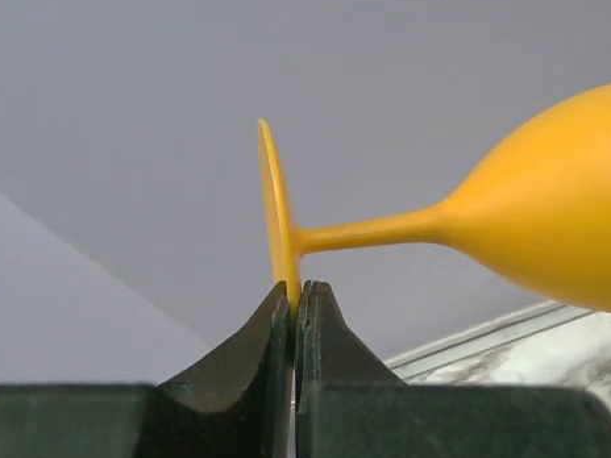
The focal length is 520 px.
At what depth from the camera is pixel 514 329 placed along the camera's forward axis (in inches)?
27.13

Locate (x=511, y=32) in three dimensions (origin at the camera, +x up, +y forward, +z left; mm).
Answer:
(174, 447, -182)

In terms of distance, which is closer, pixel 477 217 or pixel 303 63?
pixel 477 217

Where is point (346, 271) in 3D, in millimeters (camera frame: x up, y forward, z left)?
(-53, 641, -52)

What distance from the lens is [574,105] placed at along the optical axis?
15.5 centimetres

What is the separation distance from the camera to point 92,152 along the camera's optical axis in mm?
512

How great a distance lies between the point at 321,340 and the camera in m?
0.10

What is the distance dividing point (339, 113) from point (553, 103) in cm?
21.2

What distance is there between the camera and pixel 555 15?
438mm

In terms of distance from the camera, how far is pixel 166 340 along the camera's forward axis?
0.65 m

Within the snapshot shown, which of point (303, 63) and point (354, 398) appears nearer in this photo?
point (354, 398)

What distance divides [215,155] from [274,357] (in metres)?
0.45

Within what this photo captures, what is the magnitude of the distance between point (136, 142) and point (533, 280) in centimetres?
43.5

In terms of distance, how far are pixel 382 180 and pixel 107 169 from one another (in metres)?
0.28

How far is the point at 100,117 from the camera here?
48.8 cm

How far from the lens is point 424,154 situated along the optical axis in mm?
530

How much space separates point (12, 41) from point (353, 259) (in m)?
0.41

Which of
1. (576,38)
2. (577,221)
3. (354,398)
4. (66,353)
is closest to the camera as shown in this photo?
(354,398)

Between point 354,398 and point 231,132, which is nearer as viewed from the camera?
point 354,398

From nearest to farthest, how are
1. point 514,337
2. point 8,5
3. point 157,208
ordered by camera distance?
1. point 8,5
2. point 157,208
3. point 514,337

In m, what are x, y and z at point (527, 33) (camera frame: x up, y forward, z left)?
(0.174, 0.448, -0.197)

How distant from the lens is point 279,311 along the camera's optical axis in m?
0.12

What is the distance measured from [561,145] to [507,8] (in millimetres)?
347
